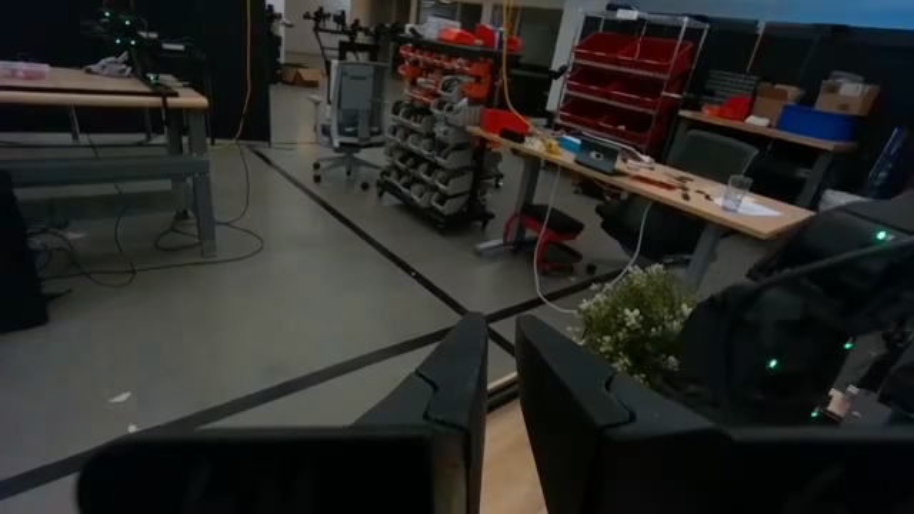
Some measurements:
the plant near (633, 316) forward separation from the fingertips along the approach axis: 36.2 centimetres
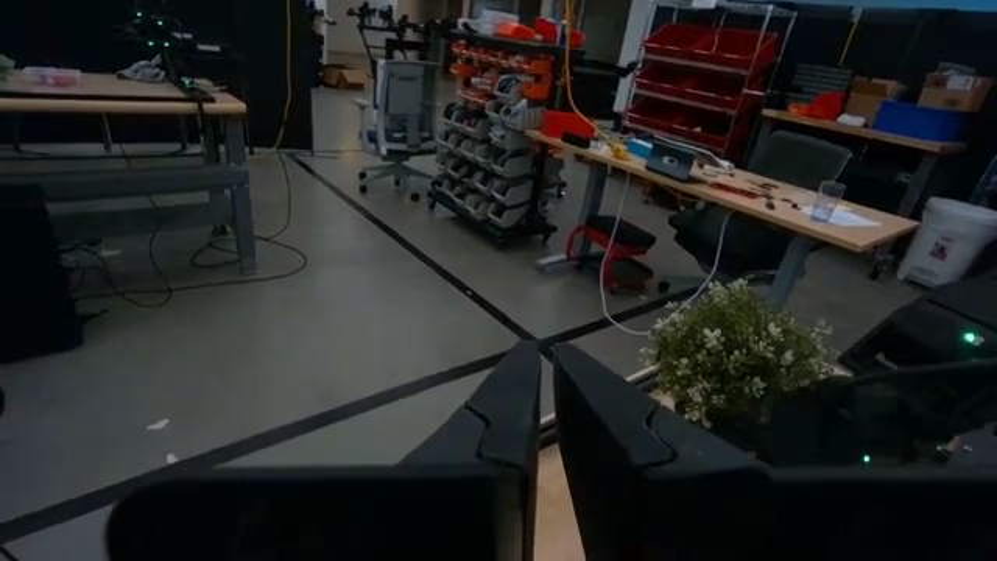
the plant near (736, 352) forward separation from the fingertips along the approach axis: 34.4 centimetres
